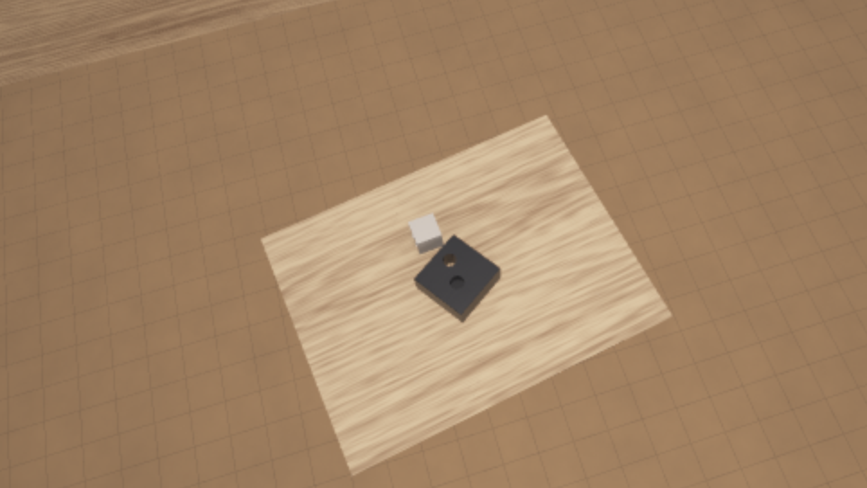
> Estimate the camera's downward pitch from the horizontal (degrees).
About 65°.
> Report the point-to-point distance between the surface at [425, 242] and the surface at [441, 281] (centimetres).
About 5 centimeters.
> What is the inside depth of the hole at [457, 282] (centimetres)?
About 1 centimeter.
